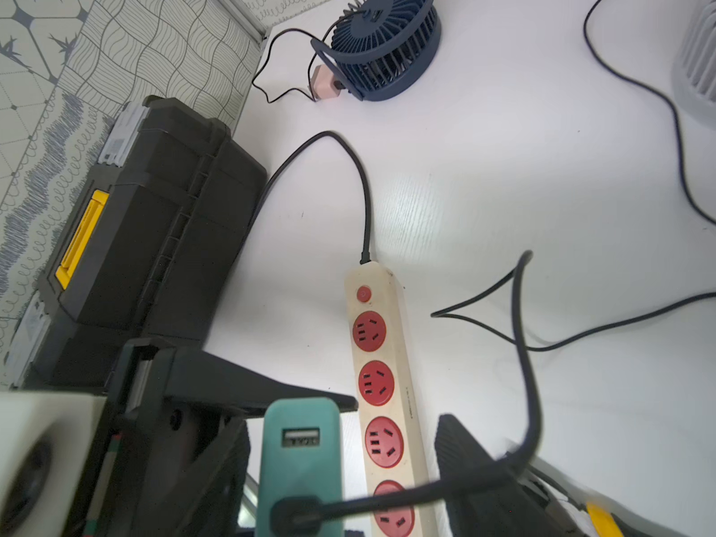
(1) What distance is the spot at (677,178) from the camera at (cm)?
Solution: 23.8 cm.
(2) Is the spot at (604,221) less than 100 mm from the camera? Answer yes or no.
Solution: No.
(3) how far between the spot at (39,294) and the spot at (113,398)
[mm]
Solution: 454 mm.
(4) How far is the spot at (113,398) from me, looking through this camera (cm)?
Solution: 11.4 cm.
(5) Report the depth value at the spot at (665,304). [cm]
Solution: 22.4 cm.
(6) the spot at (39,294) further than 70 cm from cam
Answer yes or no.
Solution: No.
